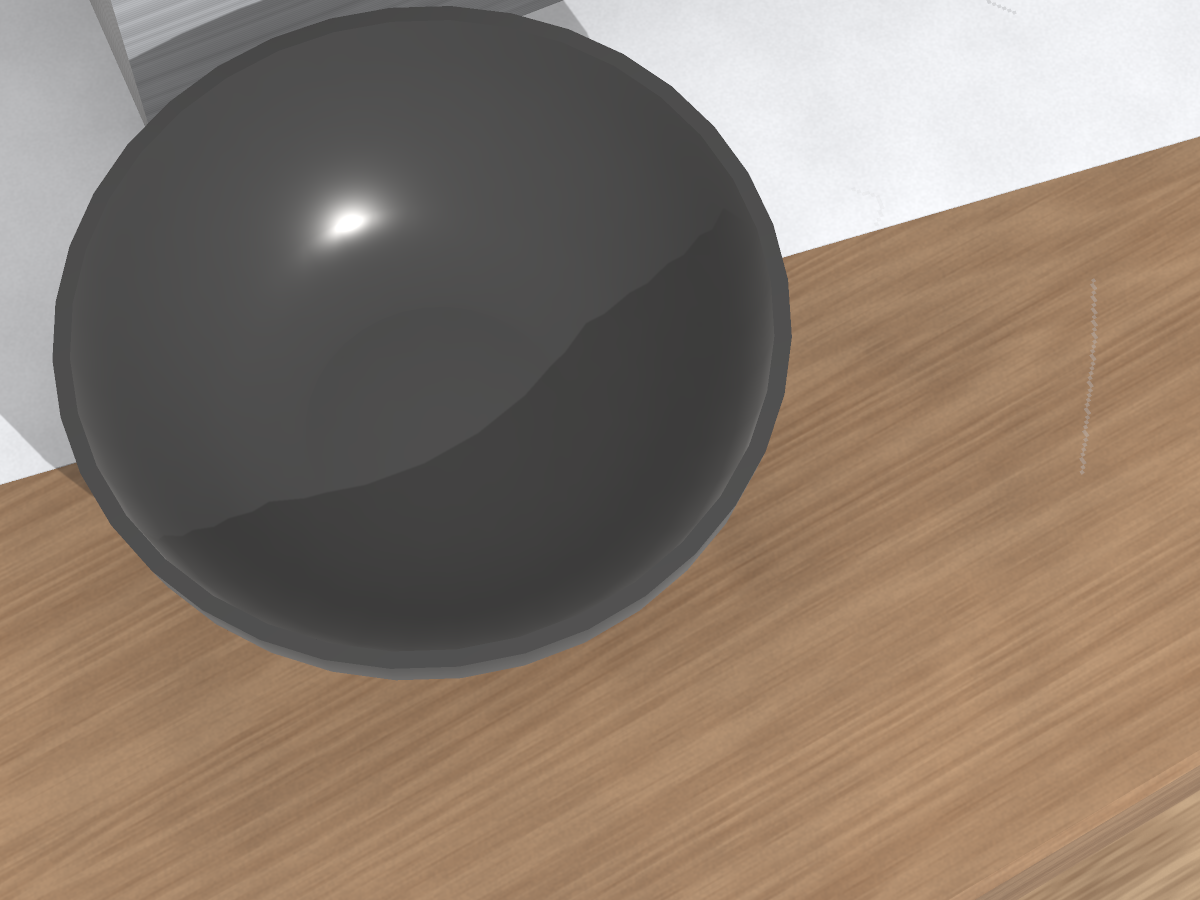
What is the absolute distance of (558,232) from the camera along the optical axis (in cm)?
52.3

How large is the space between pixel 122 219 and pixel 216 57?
47 mm

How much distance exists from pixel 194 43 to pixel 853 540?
153 mm

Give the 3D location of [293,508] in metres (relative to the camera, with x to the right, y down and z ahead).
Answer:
(-0.056, 0.011, 0.507)

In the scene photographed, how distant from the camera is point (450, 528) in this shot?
0.51 meters

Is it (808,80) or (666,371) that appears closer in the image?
(666,371)

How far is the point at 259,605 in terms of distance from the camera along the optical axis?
0.48 m

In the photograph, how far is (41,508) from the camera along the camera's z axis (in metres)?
0.51

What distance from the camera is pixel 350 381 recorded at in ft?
1.70

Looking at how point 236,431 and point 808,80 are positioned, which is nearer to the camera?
point 236,431

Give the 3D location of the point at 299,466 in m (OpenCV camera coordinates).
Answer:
(-0.056, 0.003, 0.511)

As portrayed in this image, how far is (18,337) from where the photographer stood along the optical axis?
0.53m

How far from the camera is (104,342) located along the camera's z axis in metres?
0.49

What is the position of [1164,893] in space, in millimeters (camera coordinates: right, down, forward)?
(276, 217, 1353)

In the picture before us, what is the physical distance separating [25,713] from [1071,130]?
230 millimetres

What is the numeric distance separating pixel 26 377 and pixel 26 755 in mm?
75

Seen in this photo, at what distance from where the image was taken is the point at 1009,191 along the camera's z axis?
0.54 m

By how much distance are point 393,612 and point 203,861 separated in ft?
0.18

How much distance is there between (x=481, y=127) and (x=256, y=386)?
6.4cm

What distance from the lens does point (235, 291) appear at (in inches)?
20.32
